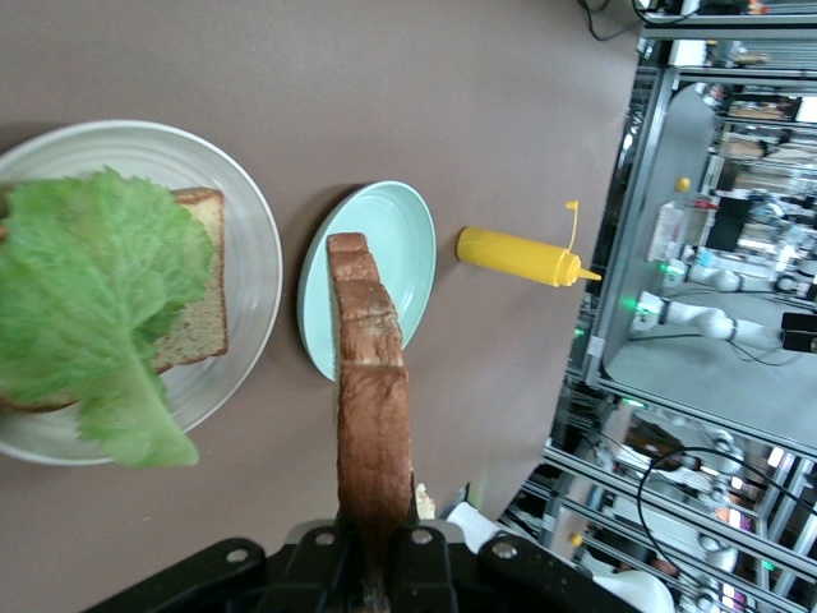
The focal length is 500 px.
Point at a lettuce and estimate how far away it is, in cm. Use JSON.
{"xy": [104, 258], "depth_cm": 24.4}
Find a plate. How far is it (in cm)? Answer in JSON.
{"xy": [162, 153], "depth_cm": 29.3}
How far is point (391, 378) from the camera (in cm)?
11.9
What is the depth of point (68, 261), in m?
0.230
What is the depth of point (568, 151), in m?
0.963
